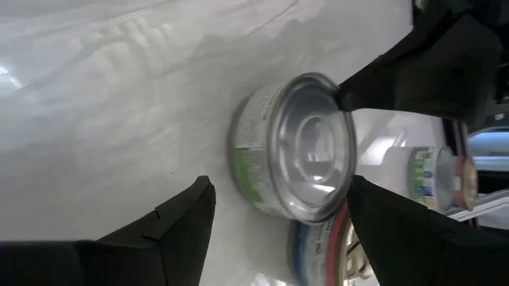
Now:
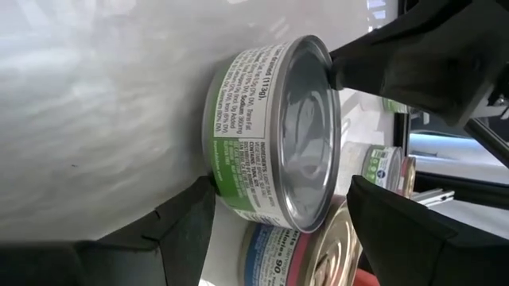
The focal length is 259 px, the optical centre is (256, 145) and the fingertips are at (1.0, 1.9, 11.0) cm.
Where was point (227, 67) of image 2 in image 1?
[248, 101]
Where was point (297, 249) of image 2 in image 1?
[331, 233]
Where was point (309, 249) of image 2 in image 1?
[341, 233]
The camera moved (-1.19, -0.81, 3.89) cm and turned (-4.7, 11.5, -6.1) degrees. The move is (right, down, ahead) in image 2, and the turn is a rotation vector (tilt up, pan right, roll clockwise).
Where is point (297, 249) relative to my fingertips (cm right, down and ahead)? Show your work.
In image 1: (331, 233)
Lens distortion: small
Corrected for the turn = (331, 233) rotated by (4.7, -11.5, 6.1) degrees = (268, 212)
Disparity in y = 212 - 249 = -37 px
Pixels from centre = 212 - 145 = 67 px
Depth = (focal length · move down - pixels from centre · move ahead) / disparity = (259 · (-0.81) - 67 · 3.89) / (-37) = (-209.79 - 260.63) / (-37) = -470.42 / (-37) = 12.7 cm
Right of the camera = (x - centre x) · depth / focal length = (297 - 256) · 12.7 / 259 = 2.0 cm
Down from the camera = (y - centre y) · depth / focal length = (249 - 145) · 12.7 / 259 = 5.1 cm
From the fingertips = (right, down, depth) - fingertips = (2.0, 5.1, 12.7) - (1.0, 1.9, 11.0) = (1.0, 3.2, 1.7) cm
Between the fingers? no
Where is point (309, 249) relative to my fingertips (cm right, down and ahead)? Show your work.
In image 1: (341, 233)
Lens distortion: small
Corrected for the turn = (341, 233) rotated by (4.7, -11.5, 6.1) degrees = (277, 212)
Disparity in y = 212 - 249 = -37 px
Pixels from centre = 212 - 145 = 67 px
Depth = (focal length · move down - pixels from centre · move ahead) / disparity = (259 · (-0.81) - 67 · 3.89) / (-37) = (-209.79 - 260.63) / (-37) = -470.42 / (-37) = 12.7 cm
Right of the camera = (x - centre x) · depth / focal length = (309 - 256) · 12.7 / 259 = 2.6 cm
Down from the camera = (y - centre y) · depth / focal length = (249 - 145) · 12.7 / 259 = 5.1 cm
From the fingertips = (right, down, depth) - fingertips = (2.6, 5.1, 12.7) - (1.0, 1.9, 11.0) = (1.6, 3.2, 1.7) cm
Between the fingers? no
